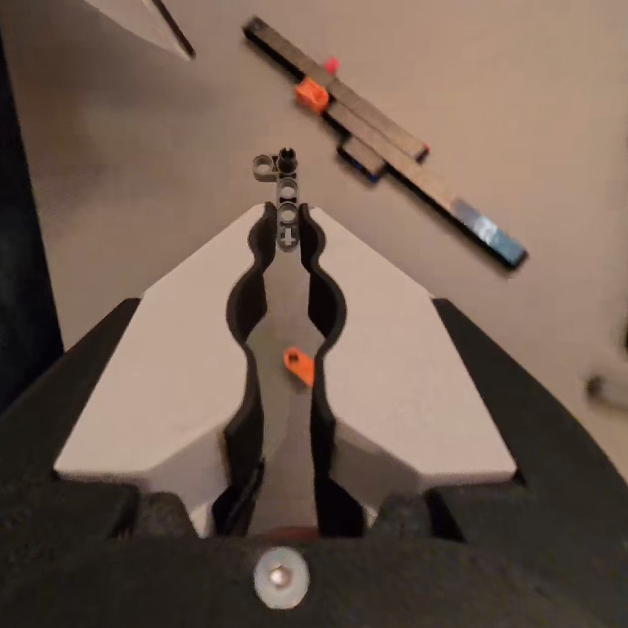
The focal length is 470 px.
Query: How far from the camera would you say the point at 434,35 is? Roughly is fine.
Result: 20 centimeters
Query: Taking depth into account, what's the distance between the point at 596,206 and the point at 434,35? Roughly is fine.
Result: 10 centimeters
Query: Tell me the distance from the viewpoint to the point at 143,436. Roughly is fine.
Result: 7 centimeters
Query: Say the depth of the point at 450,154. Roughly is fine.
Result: 20 centimeters
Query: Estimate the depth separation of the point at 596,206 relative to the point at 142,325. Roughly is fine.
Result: 11 centimeters
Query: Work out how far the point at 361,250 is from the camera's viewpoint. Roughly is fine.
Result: 11 centimeters
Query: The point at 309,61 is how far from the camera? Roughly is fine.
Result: 19 centimeters
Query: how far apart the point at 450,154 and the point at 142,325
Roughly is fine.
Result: 16 centimeters
